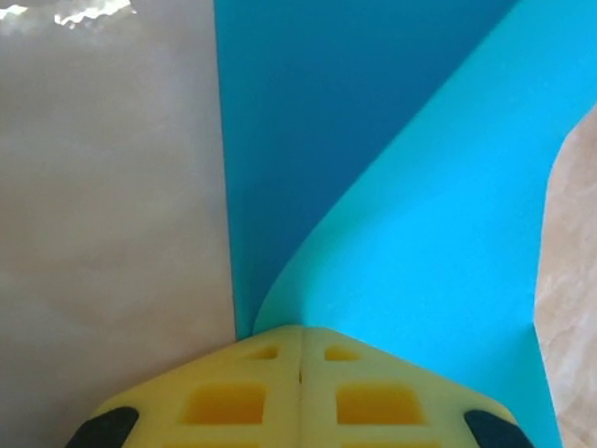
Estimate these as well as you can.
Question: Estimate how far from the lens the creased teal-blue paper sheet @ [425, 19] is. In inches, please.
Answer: ~3.2 in

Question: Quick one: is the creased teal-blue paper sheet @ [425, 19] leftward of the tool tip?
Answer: no

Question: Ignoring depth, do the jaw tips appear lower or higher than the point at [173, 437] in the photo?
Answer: higher

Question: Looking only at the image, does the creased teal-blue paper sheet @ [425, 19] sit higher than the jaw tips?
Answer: yes

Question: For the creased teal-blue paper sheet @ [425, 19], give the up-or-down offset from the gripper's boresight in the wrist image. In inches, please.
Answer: 2.2 in up

